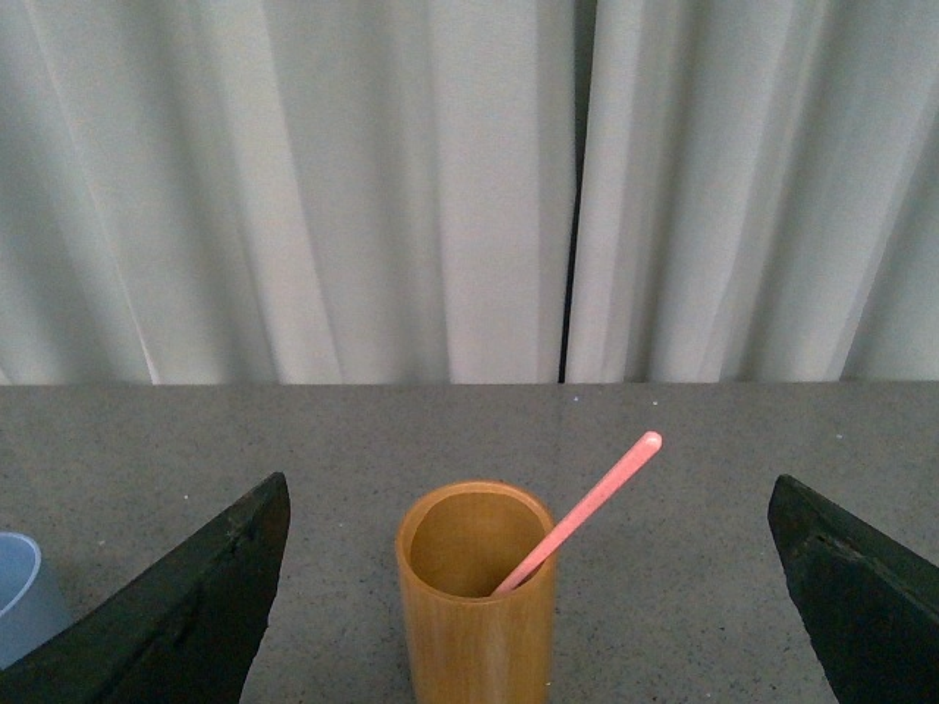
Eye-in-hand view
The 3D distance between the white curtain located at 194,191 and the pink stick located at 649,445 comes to 53.3 cm.
